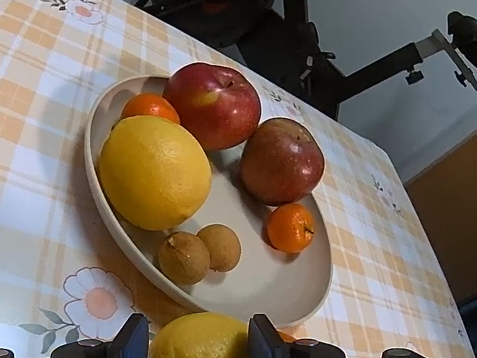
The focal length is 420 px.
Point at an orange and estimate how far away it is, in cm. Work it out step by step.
Position in the image: (289, 225)
Edge pixels: (290, 204), (290, 252)
Size in the image = 252 − 204 = 48 px
Physical size ≈ 3.5 cm
Distance = focal length × physical size / size in the image = 420 × 3.5 / 48 = 30.6 cm
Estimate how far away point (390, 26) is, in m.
1.207
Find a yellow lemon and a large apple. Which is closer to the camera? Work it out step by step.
Yellow lemon: pixel (151, 169), depth ≈ 20.4 cm
Large apple: pixel (218, 105), depth ≈ 26.8 cm
Comparison: 20.4 < 26.8
Closer: yellow lemon
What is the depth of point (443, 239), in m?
0.831
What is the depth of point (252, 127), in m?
0.288
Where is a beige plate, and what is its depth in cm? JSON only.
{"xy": [283, 286], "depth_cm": 28.3}
